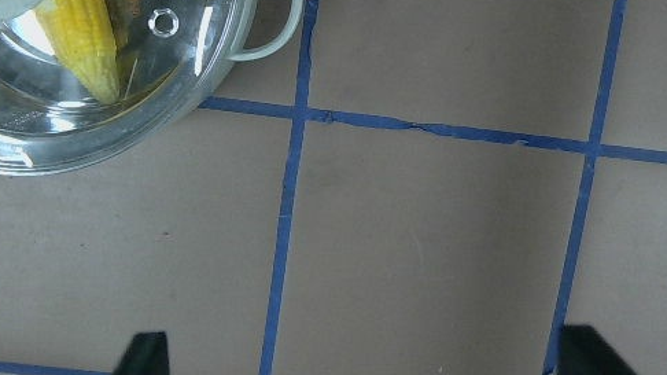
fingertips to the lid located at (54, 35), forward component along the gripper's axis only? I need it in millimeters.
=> Approximately 242 mm.
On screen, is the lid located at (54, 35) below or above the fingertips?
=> Above.
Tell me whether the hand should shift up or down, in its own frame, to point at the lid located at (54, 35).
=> Up.
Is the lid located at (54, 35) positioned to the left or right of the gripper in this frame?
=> Left.
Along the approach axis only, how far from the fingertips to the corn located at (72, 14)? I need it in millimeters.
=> Approximately 239 mm.
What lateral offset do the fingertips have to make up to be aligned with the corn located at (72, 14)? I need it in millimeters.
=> Left 158 mm.
